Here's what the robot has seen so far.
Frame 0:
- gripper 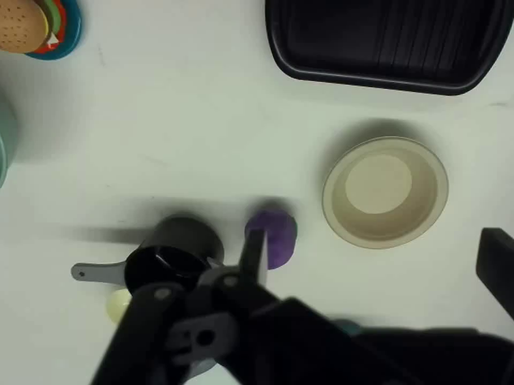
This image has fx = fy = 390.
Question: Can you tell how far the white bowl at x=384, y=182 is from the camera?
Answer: approx. 0.505 metres

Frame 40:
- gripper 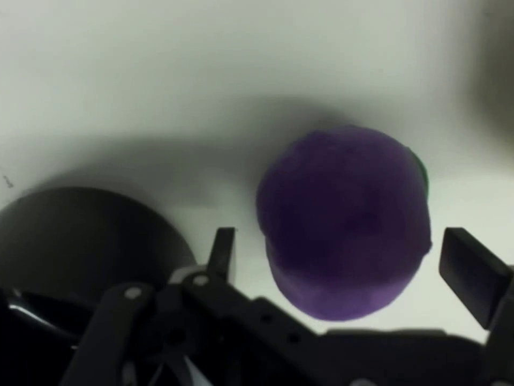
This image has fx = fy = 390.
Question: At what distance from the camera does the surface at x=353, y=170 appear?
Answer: approx. 0.135 metres

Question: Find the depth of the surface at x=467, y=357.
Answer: approx. 0.087 metres

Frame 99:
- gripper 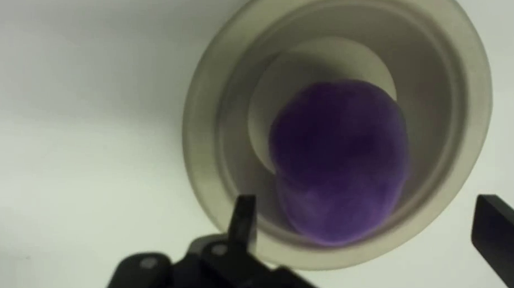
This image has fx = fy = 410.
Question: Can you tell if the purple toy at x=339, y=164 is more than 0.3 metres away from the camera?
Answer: no

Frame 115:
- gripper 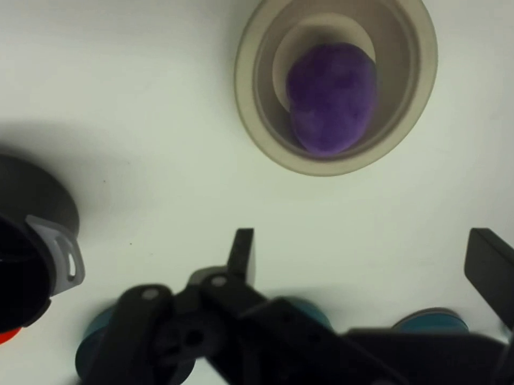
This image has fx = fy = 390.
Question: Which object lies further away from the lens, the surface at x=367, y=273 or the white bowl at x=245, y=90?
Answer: the surface at x=367, y=273

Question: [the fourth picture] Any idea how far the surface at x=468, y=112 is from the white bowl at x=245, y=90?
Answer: approx. 0.220 metres

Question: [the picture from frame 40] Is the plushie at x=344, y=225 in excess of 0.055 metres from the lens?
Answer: yes

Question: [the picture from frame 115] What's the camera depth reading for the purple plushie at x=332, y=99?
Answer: approx. 0.267 metres

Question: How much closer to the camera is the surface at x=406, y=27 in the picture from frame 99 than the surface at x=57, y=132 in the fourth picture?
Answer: 0.114 metres

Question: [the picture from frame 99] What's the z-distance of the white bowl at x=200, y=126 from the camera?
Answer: approx. 0.182 metres

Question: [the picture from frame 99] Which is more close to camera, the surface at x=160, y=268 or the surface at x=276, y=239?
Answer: the surface at x=160, y=268

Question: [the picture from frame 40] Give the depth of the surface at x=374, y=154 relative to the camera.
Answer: approx. 0.139 metres

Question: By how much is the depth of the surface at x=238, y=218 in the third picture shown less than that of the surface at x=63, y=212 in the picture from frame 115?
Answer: 0.177 metres

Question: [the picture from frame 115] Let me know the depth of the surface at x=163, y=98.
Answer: approx. 0.313 metres

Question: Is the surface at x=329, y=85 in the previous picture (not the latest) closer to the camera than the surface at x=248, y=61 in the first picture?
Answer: yes

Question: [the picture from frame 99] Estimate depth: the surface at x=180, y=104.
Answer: approx. 0.212 metres

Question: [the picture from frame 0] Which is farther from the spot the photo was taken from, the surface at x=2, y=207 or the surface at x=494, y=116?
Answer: the surface at x=2, y=207

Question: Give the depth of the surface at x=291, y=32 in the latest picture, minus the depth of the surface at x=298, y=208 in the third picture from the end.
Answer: 0.163 metres

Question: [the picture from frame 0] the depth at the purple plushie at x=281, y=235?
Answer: approx. 0.487 metres

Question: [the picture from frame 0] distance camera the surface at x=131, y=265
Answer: approx. 0.517 metres

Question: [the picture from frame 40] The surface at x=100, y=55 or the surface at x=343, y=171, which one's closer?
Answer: the surface at x=343, y=171

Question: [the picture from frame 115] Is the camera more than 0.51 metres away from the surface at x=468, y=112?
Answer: no

